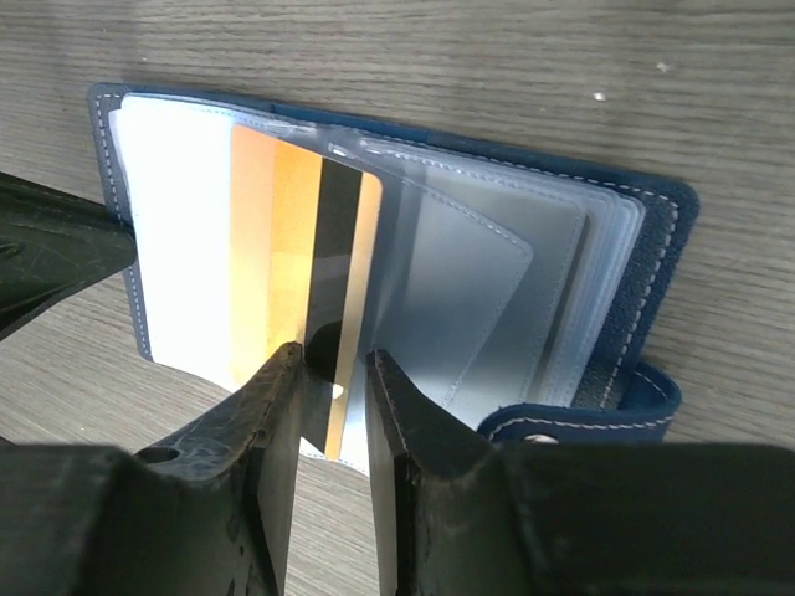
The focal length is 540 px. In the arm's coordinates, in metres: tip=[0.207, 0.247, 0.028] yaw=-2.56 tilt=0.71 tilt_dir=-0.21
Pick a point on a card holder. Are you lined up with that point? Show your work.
Card holder: pixel (627, 397)
Spot straight below the gripper: (348, 348)
Gap right in the picture: about 0.073 m
Gap up in the picture: about 0.005 m (measured in the arm's xy plane; from this camera angle, the point appears below the landing spot)
Picture right, in the arm's axes = (cos(yaw), sin(yaw)) = (cos(-2.56), sin(-2.56)) = (-0.836, -0.549)
Picture up, in the arm's axes = (-sin(yaw), cos(yaw)) = (0.549, -0.836)
Move = gap right * picture right + gap up * picture up = 0.073 * (-0.836, -0.549) + 0.005 * (0.549, -0.836) = (-0.058, -0.044) m
Target = tip + move = (0.207, 0.247) + (-0.058, -0.044) = (0.149, 0.203) m
Distance to move = sqrt((-0.058)^2 + (-0.044)^2) = 0.073 m
Lined up (within 0.02 m)? 0.073 >= 0.02, so no
